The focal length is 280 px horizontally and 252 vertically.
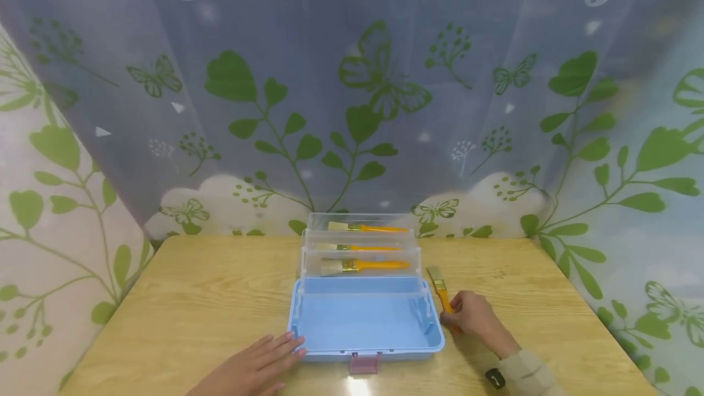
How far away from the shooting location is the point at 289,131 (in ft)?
1.702

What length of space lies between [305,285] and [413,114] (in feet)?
1.352

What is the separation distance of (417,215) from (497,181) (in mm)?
201

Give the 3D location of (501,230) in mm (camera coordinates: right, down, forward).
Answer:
(401, 98, 746)

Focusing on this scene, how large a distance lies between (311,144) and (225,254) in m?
0.376

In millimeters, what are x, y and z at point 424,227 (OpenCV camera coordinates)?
(187, 84, 719)

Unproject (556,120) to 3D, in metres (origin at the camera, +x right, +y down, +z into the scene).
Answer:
(0.408, -0.172, 0.554)

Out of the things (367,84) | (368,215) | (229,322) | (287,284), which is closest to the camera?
(367,84)

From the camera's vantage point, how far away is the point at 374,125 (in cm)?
52.2

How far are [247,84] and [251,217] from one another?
0.355 metres

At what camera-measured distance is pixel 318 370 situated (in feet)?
1.546

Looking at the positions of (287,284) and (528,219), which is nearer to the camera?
(287,284)

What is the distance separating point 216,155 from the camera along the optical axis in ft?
1.813

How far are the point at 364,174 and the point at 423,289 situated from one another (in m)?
0.283

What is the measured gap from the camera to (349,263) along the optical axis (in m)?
0.567

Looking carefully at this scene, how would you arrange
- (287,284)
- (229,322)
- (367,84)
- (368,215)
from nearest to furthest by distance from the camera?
(367,84), (229,322), (287,284), (368,215)

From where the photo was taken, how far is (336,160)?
1.876ft

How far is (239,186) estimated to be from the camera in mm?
607

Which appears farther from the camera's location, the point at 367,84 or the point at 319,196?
the point at 319,196

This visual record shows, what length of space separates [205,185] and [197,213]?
10.5 centimetres

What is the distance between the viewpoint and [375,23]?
1.320ft

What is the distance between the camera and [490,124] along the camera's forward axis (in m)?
0.551
